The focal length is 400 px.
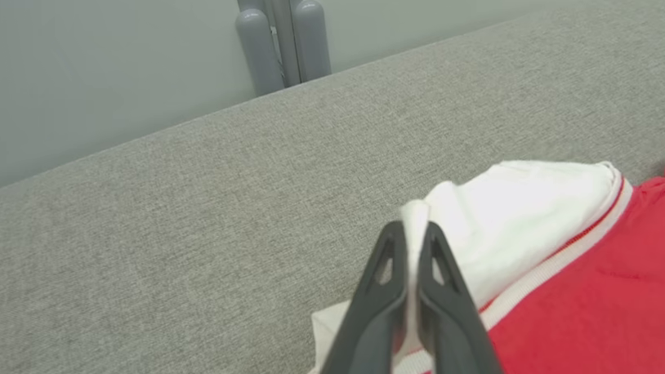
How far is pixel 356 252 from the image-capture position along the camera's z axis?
188 mm

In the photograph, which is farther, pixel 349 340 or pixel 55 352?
pixel 55 352

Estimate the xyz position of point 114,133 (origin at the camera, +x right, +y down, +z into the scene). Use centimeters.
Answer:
(-28.0, -6.8, 57.0)

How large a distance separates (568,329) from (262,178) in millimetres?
166

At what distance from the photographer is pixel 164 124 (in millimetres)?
592

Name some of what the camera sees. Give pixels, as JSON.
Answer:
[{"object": "white sleeve", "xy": [523, 201]}]

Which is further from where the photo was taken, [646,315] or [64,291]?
[64,291]

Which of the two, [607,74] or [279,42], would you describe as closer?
[607,74]

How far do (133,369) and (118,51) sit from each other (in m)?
0.43

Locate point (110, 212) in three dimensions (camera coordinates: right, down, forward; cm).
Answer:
(-10.9, 1.3, 21.6)

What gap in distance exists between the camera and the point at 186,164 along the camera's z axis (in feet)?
0.77

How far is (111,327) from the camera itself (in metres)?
0.18

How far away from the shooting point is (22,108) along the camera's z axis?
497 mm

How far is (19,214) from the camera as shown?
22.5cm

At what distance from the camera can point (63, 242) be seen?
207 mm

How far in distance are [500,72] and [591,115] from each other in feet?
0.23

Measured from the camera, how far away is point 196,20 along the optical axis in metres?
0.51

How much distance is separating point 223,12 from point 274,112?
0.31m
